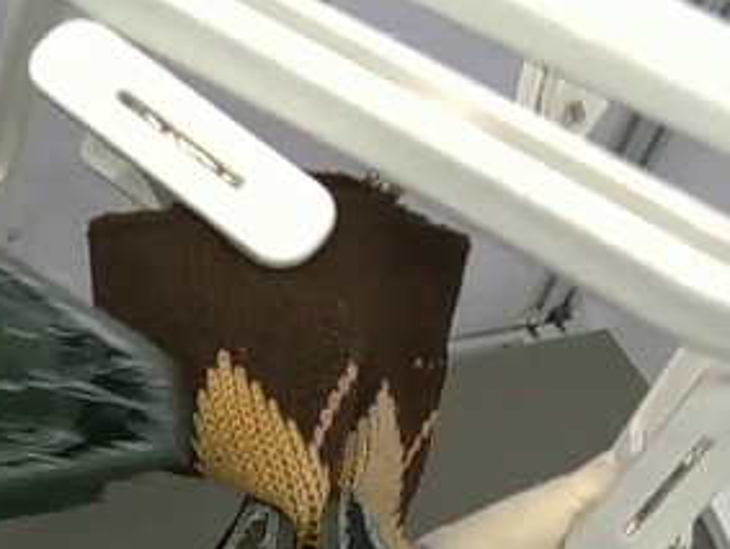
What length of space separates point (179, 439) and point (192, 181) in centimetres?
4.6

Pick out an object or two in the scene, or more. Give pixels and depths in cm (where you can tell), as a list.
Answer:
- sock (290, 331): 14.1 cm
- hanger (545, 37)

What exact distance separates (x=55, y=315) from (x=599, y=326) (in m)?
0.821

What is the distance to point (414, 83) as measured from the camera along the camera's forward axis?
16.0cm

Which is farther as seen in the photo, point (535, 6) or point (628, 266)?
point (535, 6)

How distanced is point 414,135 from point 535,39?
5.4 centimetres

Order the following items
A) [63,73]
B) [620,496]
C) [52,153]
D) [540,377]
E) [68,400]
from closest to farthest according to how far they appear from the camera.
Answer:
1. [68,400]
2. [63,73]
3. [620,496]
4. [52,153]
5. [540,377]

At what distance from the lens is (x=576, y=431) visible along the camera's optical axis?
2.570 ft

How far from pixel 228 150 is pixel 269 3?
0.028 m

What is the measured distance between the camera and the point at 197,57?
6.30 inches

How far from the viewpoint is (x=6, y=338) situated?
0.330 feet

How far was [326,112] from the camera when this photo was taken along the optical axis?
0.510ft

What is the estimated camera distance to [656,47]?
0.192 m

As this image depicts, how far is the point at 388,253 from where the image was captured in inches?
6.05

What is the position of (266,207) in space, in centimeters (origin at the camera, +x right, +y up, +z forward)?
(-1.4, 0.9, 14.6)

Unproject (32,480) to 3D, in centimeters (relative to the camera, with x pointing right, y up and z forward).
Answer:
(-3.3, -2.0, 9.8)

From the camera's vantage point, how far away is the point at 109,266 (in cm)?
14.0

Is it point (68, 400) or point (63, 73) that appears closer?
point (68, 400)
